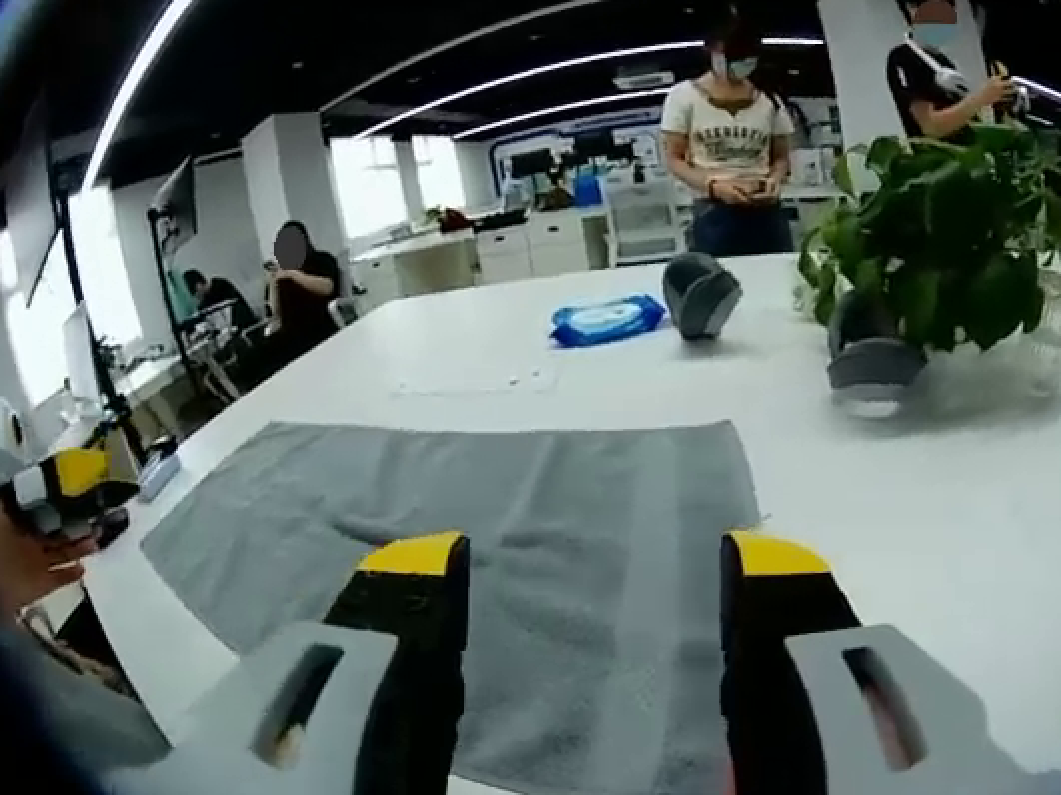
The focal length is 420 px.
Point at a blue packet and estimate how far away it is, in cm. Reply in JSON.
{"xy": [584, 324], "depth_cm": 65.3}
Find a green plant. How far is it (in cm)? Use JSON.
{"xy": [912, 248], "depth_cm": 32.1}
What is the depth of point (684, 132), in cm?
113.0
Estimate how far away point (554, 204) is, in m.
3.631
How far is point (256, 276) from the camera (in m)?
3.933
